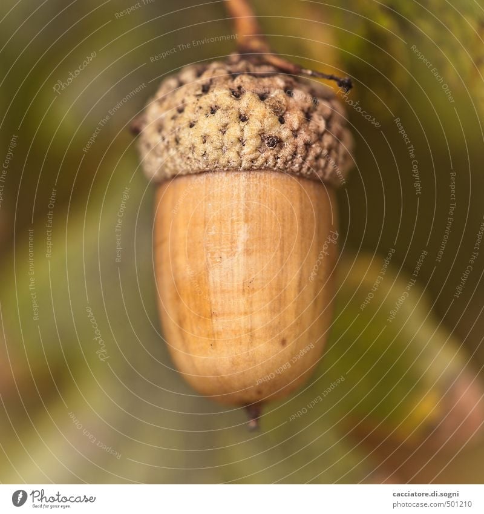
Teleop here, how wide is the acorn nut so I can set the jaws? Give it in inches. Tell me briefly. -> The breadth of the acorn nut is about 0.6 in.
What's the overall length of the acorn nut? Give it in inches. Tell me briefly. -> Physically, the acorn nut is about 1.2 in in length.
what length is the textured acorn cap at x=244, y=123
Give it in inches. Use a full sentence. -> The maximum extent of the textured acorn cap at x=244, y=123 is roughly 0.7 in.
What distance separates the textured acorn cap at x=244, y=123 from the camera? Give it in inches. Use a full sentence. -> Measured from the camera, the textured acorn cap at x=244, y=123 is 2.2 in away.
What's the spatial distance between the acorn nut at x=244, y=224 and the textured acorn cap at x=244, y=123? Give it in inches. Use a full sentence. -> Taking depth into account, the acorn nut at x=244, y=224 and the textured acorn cap at x=244, y=123 are 0.3 in apart.
